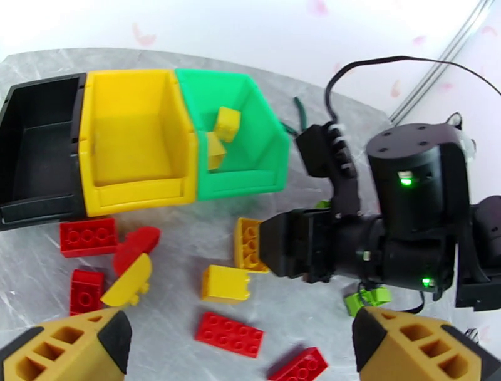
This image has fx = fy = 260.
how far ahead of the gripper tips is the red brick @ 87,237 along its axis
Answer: 13 centimeters
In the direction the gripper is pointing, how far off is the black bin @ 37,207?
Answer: 11 centimeters
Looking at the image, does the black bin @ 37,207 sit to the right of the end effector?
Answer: Nope
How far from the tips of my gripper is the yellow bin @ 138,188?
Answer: 20 centimeters
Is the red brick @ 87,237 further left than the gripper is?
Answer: Yep
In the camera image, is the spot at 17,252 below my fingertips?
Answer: Nope
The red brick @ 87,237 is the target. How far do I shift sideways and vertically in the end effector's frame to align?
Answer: Left 16 centimeters, down 6 centimeters
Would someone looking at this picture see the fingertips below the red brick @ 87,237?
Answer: Yep
